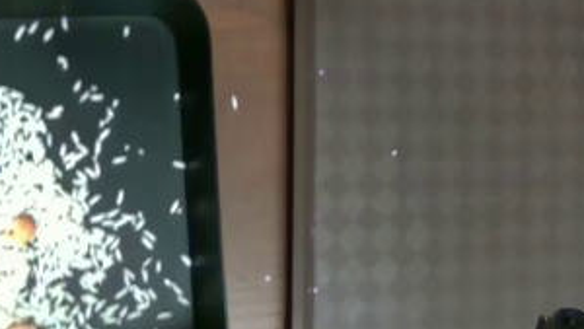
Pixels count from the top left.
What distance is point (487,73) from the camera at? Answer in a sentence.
The z-distance from the camera to point (487,73) is 338 mm.
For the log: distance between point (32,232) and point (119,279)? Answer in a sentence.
In the real scene, point (32,232) and point (119,279) are separated by 45 mm, point to point.
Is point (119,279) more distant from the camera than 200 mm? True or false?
True.
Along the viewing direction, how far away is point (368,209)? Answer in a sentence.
Point (368,209) lies at roughly 322 mm from the camera.
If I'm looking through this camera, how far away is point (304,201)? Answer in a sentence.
The distance between the lens and point (304,201) is 312 mm.
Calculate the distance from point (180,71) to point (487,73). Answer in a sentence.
Measured in 3D, the distance from point (180,71) to point (487,73) is 162 mm.
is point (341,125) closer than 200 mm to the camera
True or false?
False.
